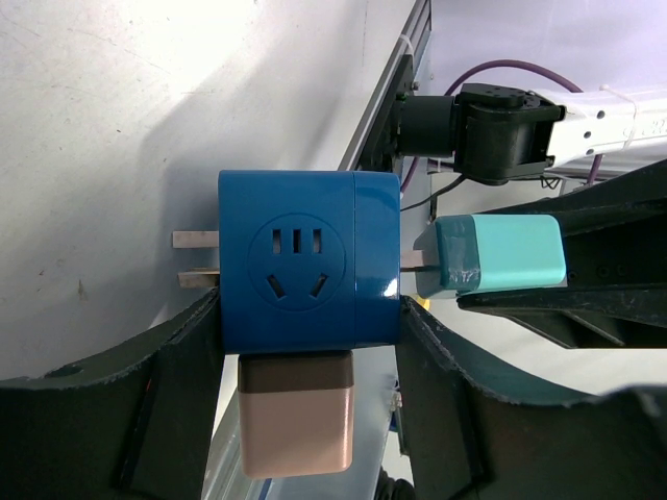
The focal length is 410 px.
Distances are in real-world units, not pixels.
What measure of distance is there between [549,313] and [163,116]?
170 mm

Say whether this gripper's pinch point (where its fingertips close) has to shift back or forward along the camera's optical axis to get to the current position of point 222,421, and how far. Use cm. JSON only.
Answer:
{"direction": "forward", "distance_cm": 5.5}

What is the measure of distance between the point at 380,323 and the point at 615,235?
0.326 ft

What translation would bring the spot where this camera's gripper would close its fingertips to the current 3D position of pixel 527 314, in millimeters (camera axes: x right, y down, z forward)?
(89, 8, 23)

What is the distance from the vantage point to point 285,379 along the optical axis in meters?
0.140

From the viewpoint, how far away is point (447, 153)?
40.7 cm

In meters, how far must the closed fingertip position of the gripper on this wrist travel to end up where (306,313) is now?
0.020

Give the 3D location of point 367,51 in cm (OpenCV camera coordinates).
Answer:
(3.1, -17.5, 35.2)

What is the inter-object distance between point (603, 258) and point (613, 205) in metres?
0.021

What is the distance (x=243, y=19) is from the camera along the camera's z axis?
178 millimetres

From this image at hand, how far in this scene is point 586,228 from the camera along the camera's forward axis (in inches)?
6.15

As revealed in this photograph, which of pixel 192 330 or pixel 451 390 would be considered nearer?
pixel 451 390

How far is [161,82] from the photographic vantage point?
13.8 cm

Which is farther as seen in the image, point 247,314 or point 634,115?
point 634,115

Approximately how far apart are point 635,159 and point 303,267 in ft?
2.261

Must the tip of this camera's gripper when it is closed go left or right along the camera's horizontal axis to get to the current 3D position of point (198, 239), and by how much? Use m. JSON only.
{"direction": "left", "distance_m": 0.044}

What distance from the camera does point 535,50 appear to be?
604 mm

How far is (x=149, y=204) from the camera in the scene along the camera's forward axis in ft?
0.459

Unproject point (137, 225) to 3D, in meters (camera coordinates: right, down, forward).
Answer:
(-0.065, -0.009, 0.135)

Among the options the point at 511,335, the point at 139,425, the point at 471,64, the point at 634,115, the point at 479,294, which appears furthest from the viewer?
the point at 511,335

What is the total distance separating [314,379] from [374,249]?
5.0 cm

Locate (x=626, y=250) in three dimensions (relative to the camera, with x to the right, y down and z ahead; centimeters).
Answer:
(11.2, -0.1, 15.3)

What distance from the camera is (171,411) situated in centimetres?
9.2

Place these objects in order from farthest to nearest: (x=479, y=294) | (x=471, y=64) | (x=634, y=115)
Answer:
(x=471, y=64) > (x=634, y=115) > (x=479, y=294)

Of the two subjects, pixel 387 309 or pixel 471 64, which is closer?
pixel 387 309

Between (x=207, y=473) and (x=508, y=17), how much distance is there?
66.9 centimetres

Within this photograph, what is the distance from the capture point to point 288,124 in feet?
0.753
